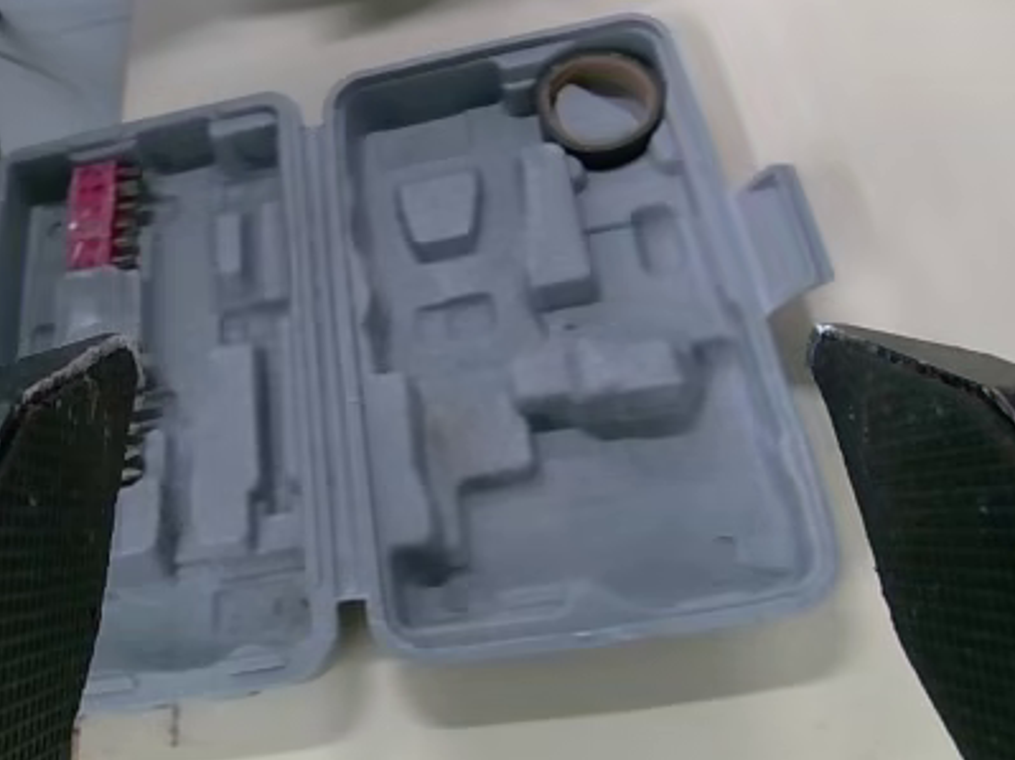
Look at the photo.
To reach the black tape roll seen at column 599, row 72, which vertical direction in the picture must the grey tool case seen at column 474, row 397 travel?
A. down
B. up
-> B
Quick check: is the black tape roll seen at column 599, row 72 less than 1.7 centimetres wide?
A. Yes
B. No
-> B
